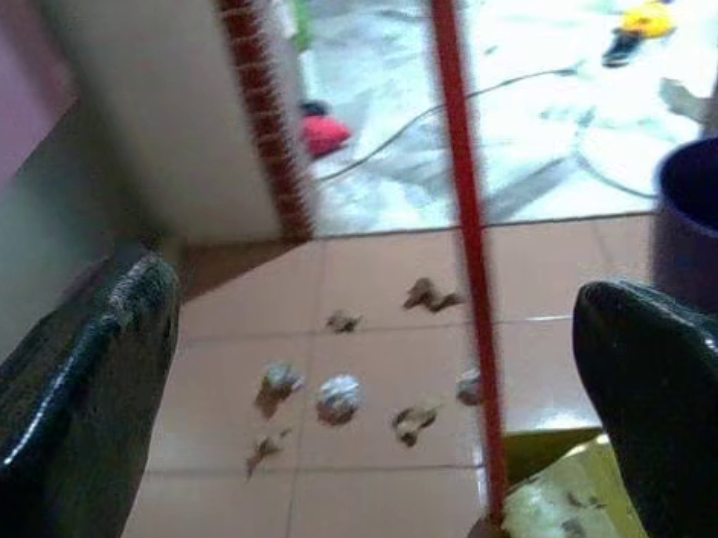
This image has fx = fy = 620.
> Pick the nearer of point (x=717, y=78) and point (x=346, y=442).
point (x=346, y=442)
> How far from the camera would you say point (x=395, y=462) is? A rough figure will do.
37 in
> Range to point (x=590, y=201)? A rough figure will do.
51 in
> Distance of point (x=296, y=131) relative to point (x=717, y=78)? A rough figure will do.
33 in
> Say which is more distant from the camera: point (x=9, y=404) or point (x=296, y=131).
point (x=296, y=131)
> What's the distance to point (x=302, y=429) from the camera position? A rough figure will do.
40 in
> Say how far point (x=9, y=404) is from point (x=590, y=201). A rough figure will do.
53 in
